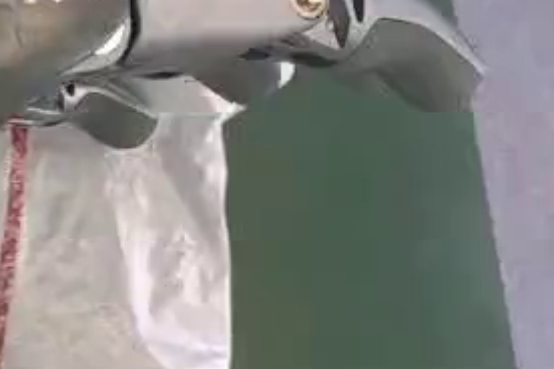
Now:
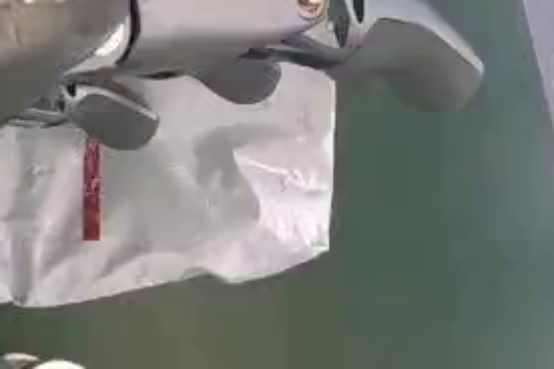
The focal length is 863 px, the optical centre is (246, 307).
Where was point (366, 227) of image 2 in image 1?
[293, 327]
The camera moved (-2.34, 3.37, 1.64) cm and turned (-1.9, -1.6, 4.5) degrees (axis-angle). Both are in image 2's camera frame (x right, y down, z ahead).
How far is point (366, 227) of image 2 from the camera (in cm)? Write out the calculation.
In image 1: (293, 327)
Lens distortion: small
Without the rotation = (293, 327) rotated by (1.9, 1.6, -4.5) degrees = (317, 294)
Shift in y = 294 - 227 = 67 px
Pixels from centre = 294 - 307 = -13 px
Depth = (focal length × move down - pixels from centre × move ahead) / shift = (863 × 3.37 - (-13) × 1.64) / 67 = (2908.31 - (-21.32)) / 67 = 2929.63 / 67 = 43.7 cm
